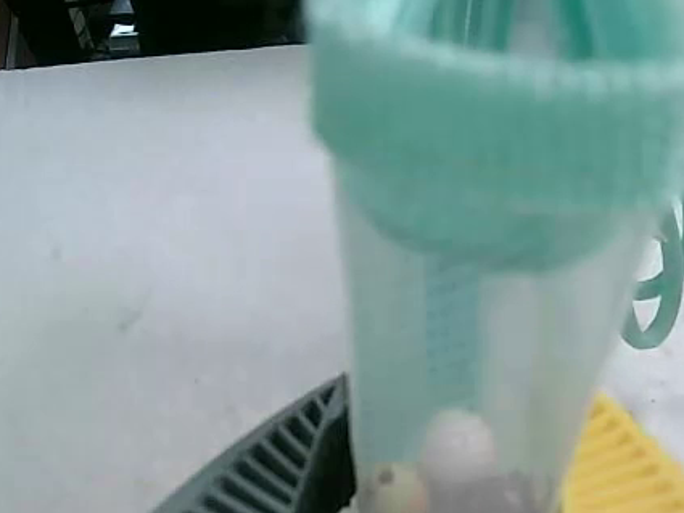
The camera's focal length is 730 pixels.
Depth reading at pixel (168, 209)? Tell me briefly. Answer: Depth: 35.7 cm.
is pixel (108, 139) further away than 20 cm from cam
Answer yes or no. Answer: yes
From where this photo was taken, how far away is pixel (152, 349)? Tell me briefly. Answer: 29.7 cm.
